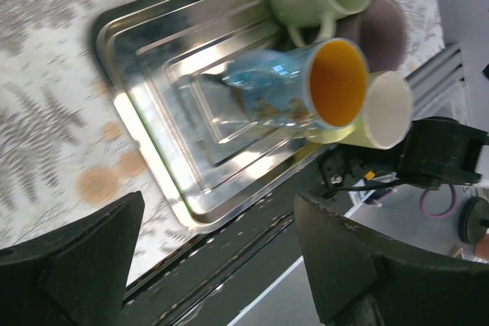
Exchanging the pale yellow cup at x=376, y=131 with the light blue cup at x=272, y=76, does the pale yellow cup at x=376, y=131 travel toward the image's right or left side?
left
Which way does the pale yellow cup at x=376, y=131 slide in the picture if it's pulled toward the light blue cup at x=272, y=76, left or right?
left
